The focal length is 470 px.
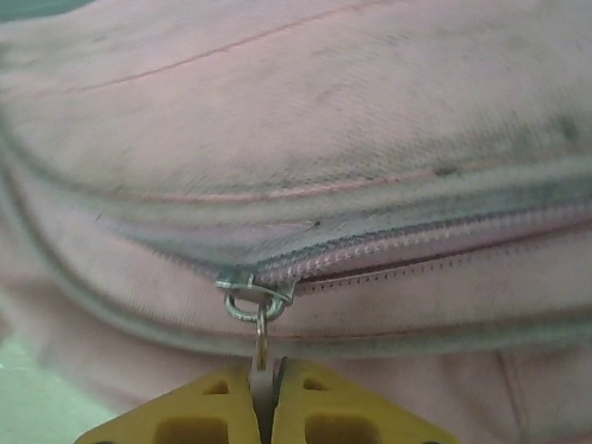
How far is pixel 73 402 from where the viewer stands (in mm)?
171

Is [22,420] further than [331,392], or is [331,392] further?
[22,420]

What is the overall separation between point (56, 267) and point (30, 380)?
0.046m

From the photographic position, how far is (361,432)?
72 mm

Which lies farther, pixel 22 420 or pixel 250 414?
pixel 22 420

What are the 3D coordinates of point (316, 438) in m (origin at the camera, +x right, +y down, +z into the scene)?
(0.003, 0.034, 0.073)

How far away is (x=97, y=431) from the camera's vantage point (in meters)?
0.065

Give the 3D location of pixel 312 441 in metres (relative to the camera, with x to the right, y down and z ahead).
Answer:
(0.003, 0.034, 0.073)

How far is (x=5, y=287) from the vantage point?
17.7 cm

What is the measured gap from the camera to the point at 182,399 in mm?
75

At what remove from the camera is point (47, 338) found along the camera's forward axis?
17.1cm

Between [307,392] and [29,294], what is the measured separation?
0.142 metres

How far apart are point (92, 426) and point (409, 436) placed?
147 mm

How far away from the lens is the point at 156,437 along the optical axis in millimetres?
65

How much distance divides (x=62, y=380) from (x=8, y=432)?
0.030 metres

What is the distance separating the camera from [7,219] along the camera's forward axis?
0.586 ft
